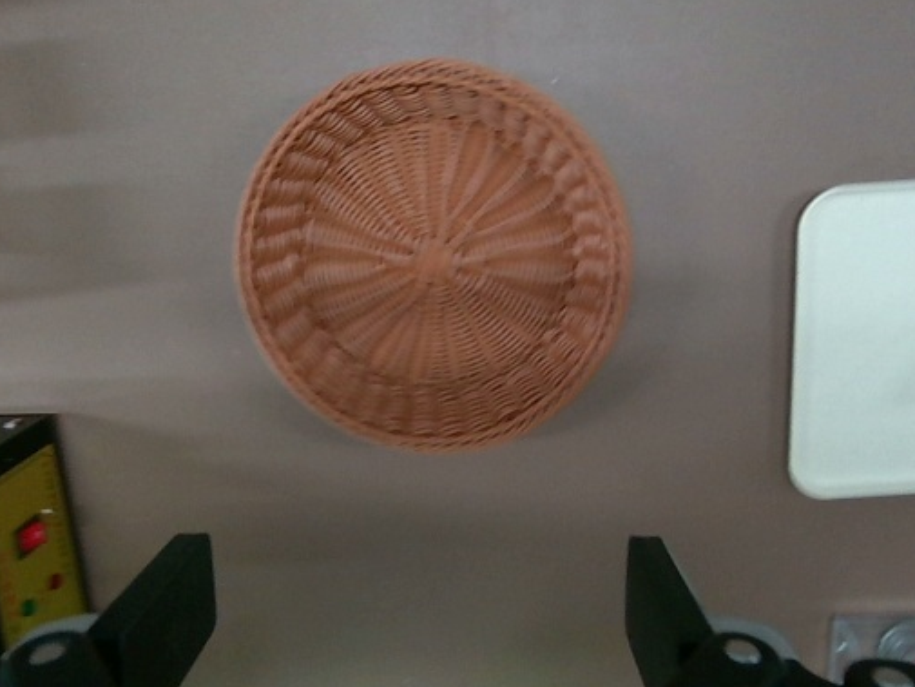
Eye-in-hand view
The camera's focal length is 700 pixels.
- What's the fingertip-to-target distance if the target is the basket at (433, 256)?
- 41.1 centimetres
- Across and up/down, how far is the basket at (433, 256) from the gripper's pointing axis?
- left: 2.1 centimetres / up: 3.7 centimetres
